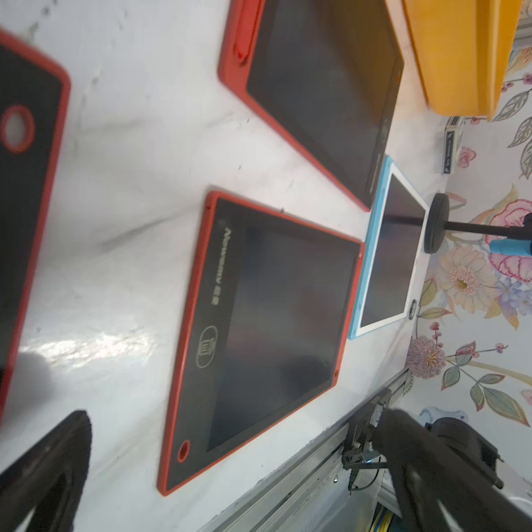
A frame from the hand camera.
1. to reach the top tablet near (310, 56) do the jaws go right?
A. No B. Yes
B
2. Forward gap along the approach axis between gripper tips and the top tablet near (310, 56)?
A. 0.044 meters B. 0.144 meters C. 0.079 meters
B
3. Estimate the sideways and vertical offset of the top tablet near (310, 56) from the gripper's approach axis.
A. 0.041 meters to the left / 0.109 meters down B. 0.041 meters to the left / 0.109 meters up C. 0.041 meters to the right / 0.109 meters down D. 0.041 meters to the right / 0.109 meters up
D
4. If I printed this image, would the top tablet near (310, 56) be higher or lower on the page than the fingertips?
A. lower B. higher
B
